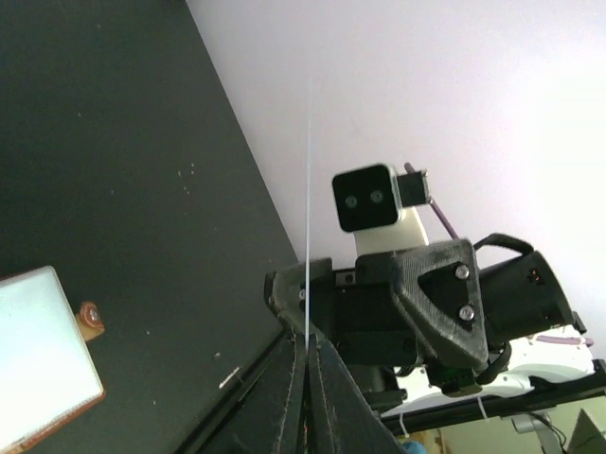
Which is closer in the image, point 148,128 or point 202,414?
point 202,414

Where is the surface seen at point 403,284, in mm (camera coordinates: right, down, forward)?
(39, 21, 145)

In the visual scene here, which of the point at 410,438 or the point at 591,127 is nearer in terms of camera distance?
the point at 591,127

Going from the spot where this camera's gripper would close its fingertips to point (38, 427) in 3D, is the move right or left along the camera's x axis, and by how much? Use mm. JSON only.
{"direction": "left", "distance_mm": 163}

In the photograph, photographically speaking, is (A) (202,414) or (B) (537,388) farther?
(B) (537,388)

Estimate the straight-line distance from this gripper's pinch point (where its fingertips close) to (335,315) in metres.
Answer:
0.136

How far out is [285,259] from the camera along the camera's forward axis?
2.218 ft

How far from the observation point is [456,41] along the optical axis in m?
0.643

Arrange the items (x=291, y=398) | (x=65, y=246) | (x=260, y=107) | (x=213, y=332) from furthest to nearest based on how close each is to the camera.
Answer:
(x=260, y=107), (x=213, y=332), (x=65, y=246), (x=291, y=398)

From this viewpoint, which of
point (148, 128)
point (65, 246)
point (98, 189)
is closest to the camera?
point (65, 246)

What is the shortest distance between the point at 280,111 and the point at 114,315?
0.555m

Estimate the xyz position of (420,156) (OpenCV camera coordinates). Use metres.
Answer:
(0.217, -0.137, 0.689)

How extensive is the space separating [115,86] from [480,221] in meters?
0.614

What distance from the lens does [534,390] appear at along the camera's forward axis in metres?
0.515

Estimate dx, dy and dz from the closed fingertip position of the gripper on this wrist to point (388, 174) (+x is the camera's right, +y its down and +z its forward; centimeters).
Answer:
(5.3, -6.8, 13.7)

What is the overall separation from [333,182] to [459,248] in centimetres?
9.7

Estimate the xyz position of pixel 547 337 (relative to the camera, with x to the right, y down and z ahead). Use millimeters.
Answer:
(268, 118, 405)

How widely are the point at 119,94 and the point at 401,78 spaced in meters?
0.482

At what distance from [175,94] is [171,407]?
0.424 meters

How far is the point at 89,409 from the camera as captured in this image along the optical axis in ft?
0.876

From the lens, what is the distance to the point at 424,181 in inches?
9.28

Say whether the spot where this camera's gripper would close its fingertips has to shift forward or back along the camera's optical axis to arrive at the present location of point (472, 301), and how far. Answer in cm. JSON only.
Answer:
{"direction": "forward", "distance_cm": 8.8}

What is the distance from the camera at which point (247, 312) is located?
499 mm

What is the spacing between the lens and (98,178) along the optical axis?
1.164 ft

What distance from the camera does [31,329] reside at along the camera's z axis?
0.231 meters

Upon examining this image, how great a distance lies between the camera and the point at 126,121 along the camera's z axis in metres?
0.423

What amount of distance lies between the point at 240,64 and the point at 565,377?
76.1 centimetres
